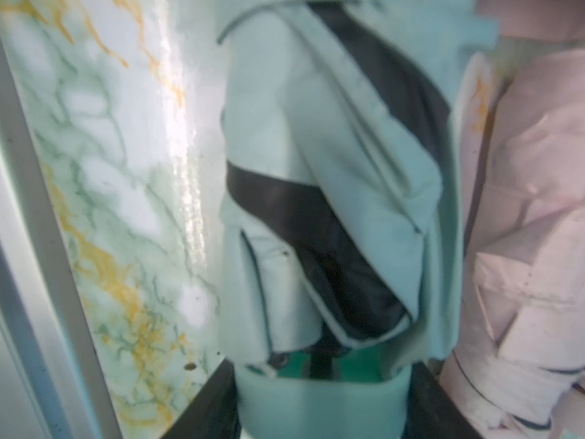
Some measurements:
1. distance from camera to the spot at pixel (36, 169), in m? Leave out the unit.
0.083
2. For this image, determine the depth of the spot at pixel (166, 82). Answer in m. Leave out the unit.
0.078
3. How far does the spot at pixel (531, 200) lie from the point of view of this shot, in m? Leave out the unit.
0.070
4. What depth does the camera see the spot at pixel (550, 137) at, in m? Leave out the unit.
0.063
